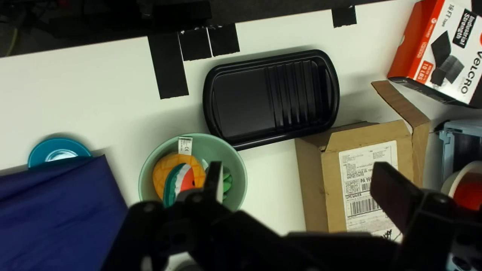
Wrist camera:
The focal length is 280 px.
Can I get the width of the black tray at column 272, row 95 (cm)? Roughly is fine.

15 centimetres.

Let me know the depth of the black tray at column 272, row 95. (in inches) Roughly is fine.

20 inches.

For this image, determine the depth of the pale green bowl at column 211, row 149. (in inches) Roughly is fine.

18 inches.

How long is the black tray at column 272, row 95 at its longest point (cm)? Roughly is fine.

25 centimetres.

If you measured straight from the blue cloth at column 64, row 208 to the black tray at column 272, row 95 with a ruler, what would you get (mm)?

403 millimetres.

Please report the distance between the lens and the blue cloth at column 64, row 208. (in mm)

456 millimetres.

